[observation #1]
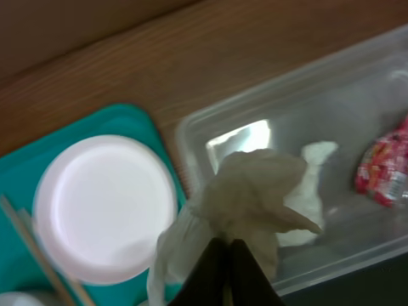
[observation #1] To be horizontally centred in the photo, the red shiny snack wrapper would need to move left.
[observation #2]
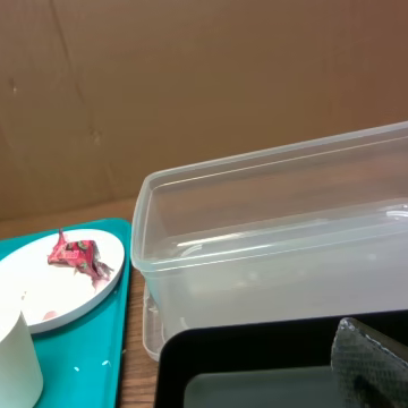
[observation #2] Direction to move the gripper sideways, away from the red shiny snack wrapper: right.
